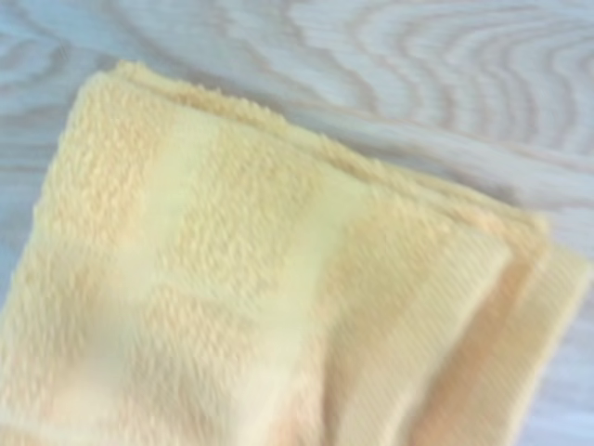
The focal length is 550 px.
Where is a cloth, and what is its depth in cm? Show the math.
Location: (232, 279)
Opposite edges: (28, 240), (525, 407)
Apparent size = √((525 − 28)² + (407 − 240)²) = 524 px
Physical size ≈ 17.3 cm
Depth = focal length × physical size ÷ apparent size = 550 × 17.3 ÷ 524 = 18.2 cm
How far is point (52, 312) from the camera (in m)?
0.172
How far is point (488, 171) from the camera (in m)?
0.206
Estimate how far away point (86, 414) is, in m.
0.171
